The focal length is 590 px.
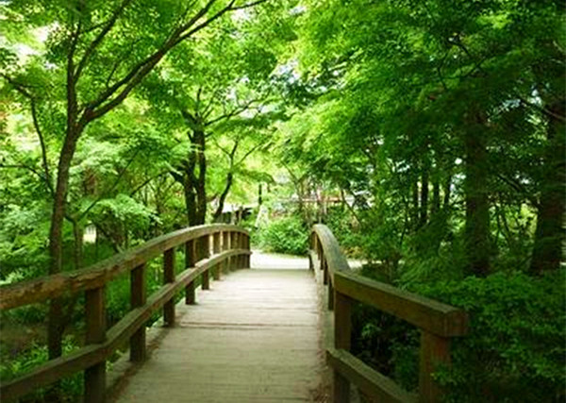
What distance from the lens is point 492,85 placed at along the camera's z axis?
11.7 ft

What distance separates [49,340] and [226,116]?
7354 mm

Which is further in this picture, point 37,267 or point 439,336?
point 37,267

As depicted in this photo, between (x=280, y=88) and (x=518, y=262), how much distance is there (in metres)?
7.17

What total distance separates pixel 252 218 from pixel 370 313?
63.8 ft

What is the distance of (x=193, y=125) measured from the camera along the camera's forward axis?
11.2 m

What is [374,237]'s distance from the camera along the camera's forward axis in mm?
7621

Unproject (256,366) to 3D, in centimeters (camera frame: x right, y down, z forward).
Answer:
(-21, 127, 451)

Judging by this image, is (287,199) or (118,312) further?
(287,199)

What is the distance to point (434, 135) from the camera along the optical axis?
4816mm

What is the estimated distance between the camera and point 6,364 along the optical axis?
20.5 ft

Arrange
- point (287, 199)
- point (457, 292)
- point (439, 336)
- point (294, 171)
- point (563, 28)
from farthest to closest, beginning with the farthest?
point (287, 199), point (294, 171), point (563, 28), point (457, 292), point (439, 336)

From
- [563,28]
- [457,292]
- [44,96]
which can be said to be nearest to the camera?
[457,292]

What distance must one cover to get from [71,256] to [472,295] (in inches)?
430

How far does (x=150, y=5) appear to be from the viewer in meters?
6.12

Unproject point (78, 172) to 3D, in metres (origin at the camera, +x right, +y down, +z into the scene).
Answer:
(-3.14, -0.45, 8.98)

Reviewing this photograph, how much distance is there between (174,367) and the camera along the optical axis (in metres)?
4.49

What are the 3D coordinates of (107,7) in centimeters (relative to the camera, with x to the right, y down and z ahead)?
(-177, -196, 589)

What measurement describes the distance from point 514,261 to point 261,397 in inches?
85.7

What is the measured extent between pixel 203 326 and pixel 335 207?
15.5 m

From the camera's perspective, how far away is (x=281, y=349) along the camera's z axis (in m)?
4.97

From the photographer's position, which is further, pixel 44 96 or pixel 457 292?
pixel 44 96

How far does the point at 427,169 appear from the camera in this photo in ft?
16.7
